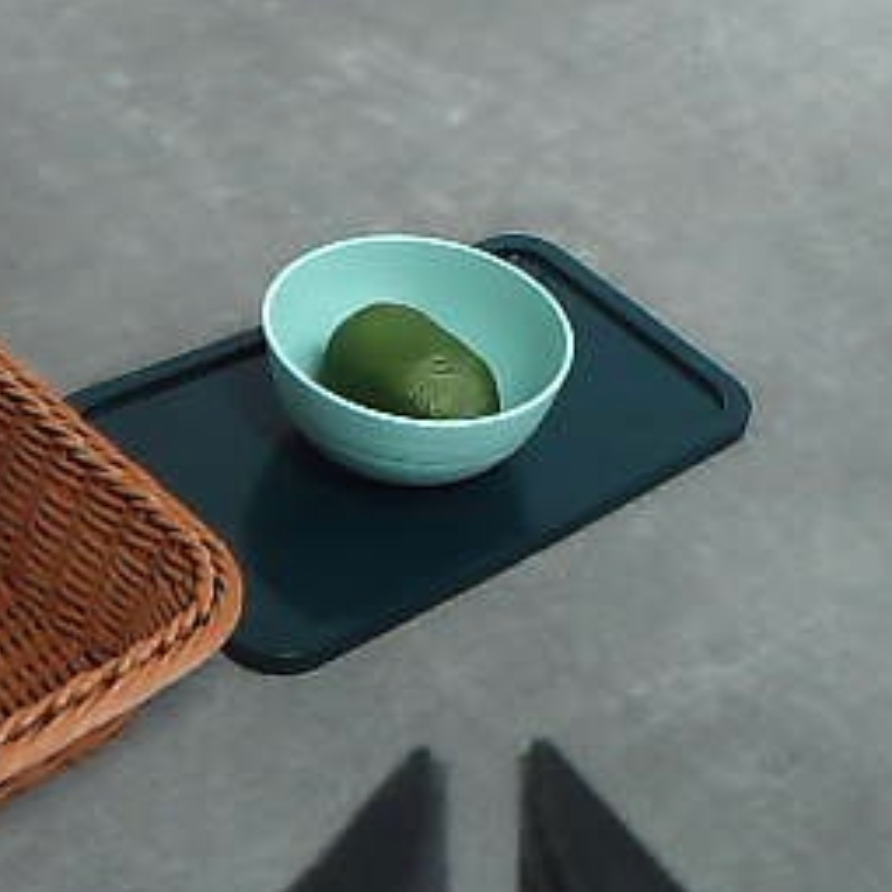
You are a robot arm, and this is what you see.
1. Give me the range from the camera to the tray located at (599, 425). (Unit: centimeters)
Looks like 67.4 cm.
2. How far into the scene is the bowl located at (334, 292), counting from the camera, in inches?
25.5 in or so.
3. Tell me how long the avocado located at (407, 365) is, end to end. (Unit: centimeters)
7.0 cm end to end.
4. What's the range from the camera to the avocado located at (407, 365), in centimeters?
62.1 cm from the camera.
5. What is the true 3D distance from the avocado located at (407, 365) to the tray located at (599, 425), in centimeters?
Close to 9.8 cm.
